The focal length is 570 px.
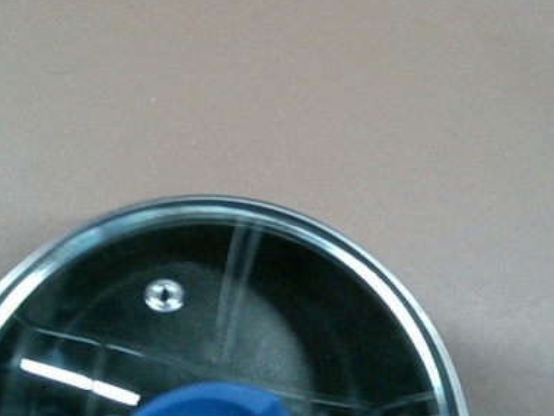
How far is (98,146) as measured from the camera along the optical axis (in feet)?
0.895

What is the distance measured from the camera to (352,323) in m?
0.221

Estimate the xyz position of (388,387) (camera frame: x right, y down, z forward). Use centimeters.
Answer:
(4.3, 6.9, 21.5)

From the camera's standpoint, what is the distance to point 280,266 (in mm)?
222

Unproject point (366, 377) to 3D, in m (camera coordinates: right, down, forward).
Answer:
(0.036, 0.068, 0.224)

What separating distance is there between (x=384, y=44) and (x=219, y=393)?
235mm

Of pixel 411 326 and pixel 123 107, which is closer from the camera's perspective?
pixel 411 326

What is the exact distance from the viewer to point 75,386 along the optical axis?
20.1 centimetres

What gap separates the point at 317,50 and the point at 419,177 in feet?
0.278

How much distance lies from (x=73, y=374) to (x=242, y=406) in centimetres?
10.3

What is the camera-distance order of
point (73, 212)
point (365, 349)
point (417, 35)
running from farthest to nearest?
point (417, 35) > point (73, 212) > point (365, 349)

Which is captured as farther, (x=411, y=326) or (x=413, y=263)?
(x=413, y=263)

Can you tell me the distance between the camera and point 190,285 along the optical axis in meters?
0.227

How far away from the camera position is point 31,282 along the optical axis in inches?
6.78

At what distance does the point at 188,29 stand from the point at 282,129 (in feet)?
0.227

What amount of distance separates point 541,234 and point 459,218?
0.152ft

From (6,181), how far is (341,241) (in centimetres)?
16.3

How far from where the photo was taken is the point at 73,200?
0.265 m

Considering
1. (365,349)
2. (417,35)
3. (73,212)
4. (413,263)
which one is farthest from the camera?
(417,35)

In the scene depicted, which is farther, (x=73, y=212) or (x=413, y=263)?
(x=413, y=263)

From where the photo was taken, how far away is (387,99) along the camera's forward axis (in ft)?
0.996

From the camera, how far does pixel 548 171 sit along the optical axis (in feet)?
1.022

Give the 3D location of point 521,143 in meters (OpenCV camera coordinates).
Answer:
(0.131, -0.034, 0.312)
